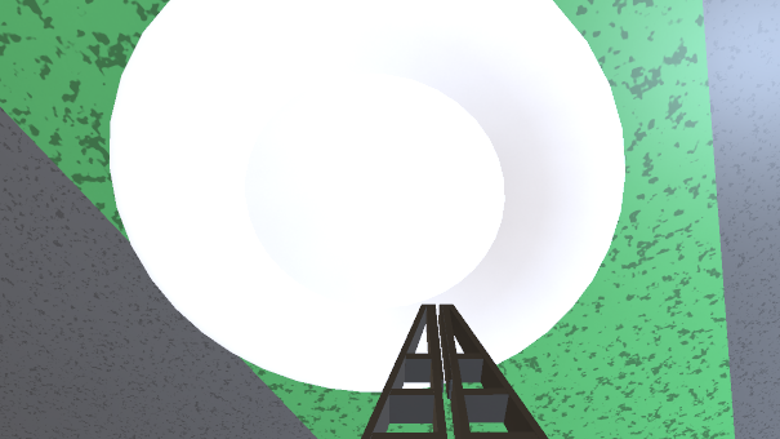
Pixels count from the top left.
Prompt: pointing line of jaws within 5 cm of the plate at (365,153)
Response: Yes

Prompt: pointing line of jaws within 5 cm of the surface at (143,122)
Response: No

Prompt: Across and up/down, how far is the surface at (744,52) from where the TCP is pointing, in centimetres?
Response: Right by 10.9 cm / up by 6.1 cm

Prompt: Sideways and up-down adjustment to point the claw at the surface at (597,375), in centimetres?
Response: Right by 9.4 cm / down by 9.8 cm

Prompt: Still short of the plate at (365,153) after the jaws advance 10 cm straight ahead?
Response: No

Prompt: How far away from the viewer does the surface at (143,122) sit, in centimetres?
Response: 13.3 cm

